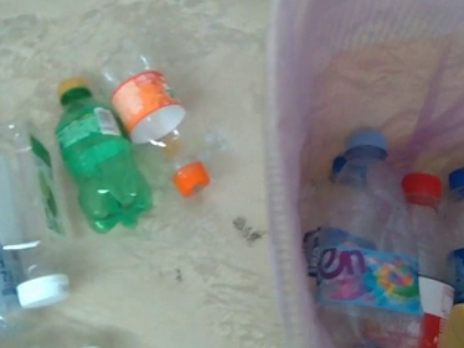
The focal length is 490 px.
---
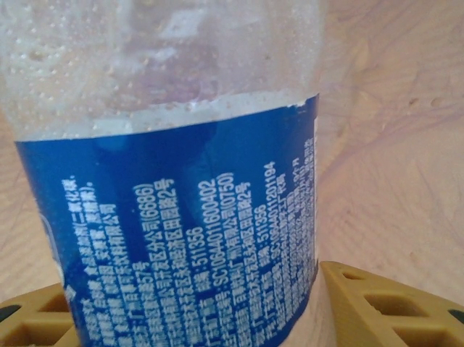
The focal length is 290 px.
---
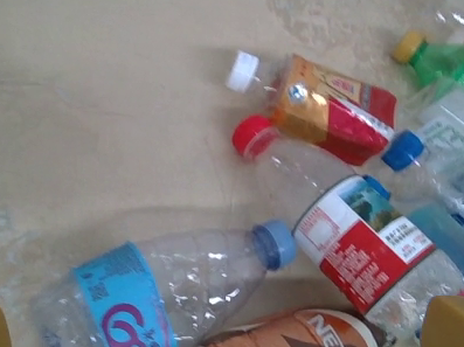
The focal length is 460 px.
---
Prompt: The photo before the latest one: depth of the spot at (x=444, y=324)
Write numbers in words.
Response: Fifty-seven millimetres.

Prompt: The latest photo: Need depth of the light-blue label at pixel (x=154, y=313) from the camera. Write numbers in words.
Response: Two hundred forty-four millimetres.

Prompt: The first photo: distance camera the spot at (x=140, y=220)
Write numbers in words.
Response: Four hundred fifty-four millimetres.

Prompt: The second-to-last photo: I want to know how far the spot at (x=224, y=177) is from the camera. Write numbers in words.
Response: Fifty millimetres.

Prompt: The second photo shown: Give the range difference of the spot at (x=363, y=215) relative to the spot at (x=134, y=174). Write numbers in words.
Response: Two hundred one millimetres.

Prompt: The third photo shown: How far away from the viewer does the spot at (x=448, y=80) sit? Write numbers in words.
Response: Three hundred ninety-five millimetres.

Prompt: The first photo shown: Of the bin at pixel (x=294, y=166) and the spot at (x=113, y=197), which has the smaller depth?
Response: The bin at pixel (x=294, y=166).

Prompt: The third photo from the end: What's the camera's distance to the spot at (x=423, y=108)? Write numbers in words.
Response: Three hundred fifty-nine millimetres.

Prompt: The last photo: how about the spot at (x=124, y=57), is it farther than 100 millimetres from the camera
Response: Yep.

